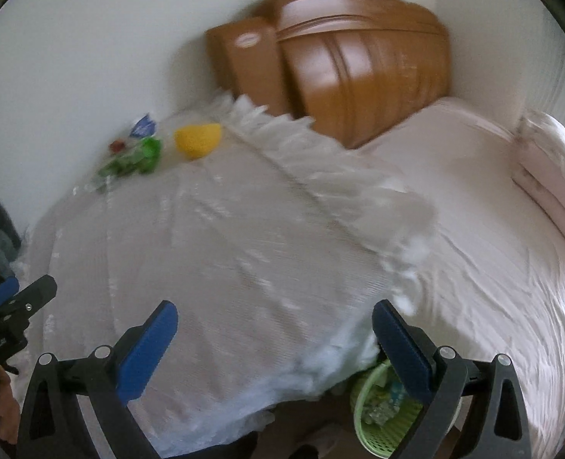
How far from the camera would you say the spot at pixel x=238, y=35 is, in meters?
about 0.38 m
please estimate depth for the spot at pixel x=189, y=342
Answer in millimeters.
about 208 mm
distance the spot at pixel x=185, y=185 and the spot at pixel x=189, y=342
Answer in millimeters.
about 233 mm
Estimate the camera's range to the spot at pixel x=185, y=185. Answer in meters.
about 0.34 m
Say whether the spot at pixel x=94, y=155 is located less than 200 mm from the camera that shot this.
nope
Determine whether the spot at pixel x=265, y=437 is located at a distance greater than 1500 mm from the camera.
nope
